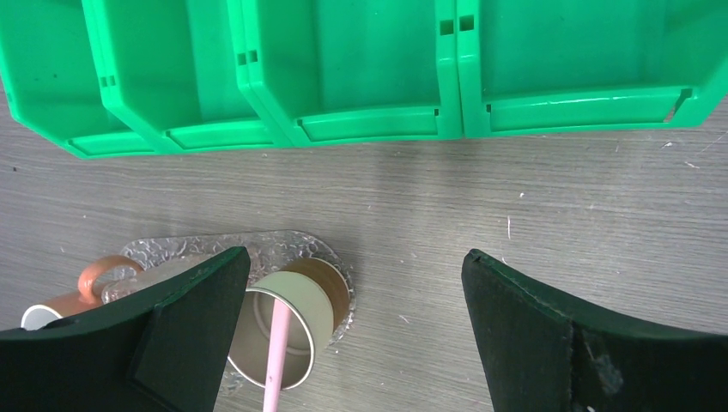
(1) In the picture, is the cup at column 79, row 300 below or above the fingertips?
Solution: Below.
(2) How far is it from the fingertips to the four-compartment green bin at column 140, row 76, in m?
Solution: About 0.234 m.
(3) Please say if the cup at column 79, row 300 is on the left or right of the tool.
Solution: Left.
